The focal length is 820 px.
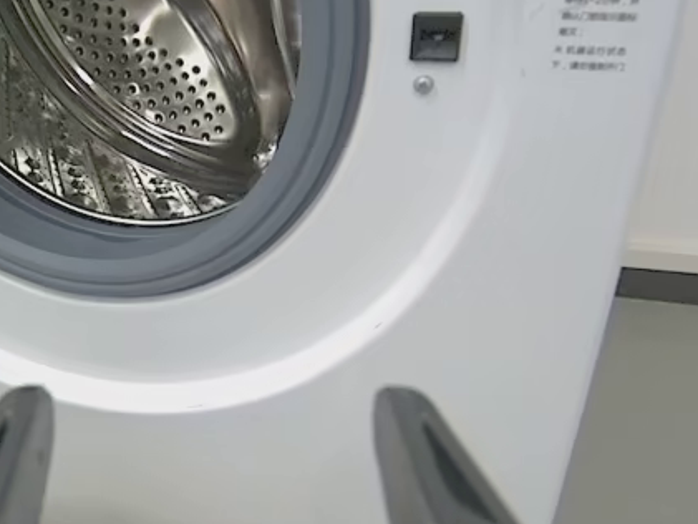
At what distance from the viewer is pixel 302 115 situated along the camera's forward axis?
0.435m

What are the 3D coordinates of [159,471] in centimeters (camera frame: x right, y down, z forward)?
(-13.5, 14.9, 56.5)

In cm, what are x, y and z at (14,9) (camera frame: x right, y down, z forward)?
(-34.2, -26.0, 82.7)

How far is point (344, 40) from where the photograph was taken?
41.3 centimetres

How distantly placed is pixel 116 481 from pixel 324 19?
1.191ft

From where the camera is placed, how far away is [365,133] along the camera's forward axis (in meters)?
0.436

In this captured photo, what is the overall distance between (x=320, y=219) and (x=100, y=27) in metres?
0.481

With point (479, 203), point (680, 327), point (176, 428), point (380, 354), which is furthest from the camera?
point (680, 327)

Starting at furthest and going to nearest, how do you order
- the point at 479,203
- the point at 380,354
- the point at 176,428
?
the point at 176,428 > the point at 380,354 > the point at 479,203

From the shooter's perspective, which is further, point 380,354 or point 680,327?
point 680,327

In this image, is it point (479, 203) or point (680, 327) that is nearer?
point (479, 203)

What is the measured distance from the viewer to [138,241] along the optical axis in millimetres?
517

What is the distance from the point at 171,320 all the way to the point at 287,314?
0.079 metres

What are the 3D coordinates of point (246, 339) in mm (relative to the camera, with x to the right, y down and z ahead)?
(-66, 47, 511)

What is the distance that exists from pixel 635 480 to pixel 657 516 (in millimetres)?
46

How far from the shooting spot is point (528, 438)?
0.491 metres

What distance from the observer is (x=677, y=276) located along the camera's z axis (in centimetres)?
108.2

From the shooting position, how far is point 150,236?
1.695ft

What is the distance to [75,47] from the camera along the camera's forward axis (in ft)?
2.760

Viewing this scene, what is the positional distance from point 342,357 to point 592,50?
0.205 meters

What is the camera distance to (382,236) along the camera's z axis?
1.514 feet

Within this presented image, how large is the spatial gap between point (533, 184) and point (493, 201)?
0.064 feet
